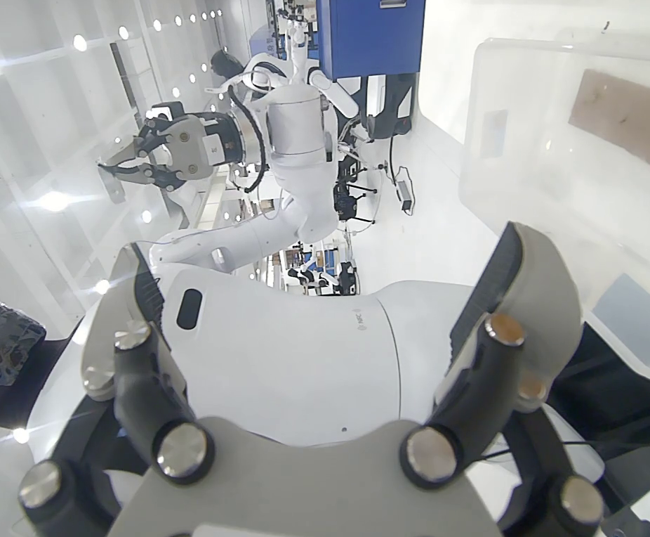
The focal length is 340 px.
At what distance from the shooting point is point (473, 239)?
1.930 metres

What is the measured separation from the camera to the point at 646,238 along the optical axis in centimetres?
31.3

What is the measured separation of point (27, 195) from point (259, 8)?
595.3 cm

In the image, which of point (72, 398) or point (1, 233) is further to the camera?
point (1, 233)

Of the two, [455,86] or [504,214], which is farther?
[455,86]

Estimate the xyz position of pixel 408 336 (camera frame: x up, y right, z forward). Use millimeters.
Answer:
(-88, 114, 467)

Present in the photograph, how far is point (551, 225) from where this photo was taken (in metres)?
0.429

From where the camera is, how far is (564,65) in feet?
1.174

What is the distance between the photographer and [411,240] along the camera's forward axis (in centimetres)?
277.8

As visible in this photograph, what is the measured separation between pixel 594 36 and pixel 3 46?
5095 millimetres

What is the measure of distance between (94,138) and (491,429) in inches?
221.96

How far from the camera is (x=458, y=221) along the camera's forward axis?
2.046 metres

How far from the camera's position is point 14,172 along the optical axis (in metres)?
3.185

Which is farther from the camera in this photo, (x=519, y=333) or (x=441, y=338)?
(x=441, y=338)

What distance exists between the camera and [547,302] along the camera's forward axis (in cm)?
8.8

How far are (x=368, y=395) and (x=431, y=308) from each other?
147 mm

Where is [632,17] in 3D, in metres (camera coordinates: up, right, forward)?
(0.224, 0.281, 0.275)
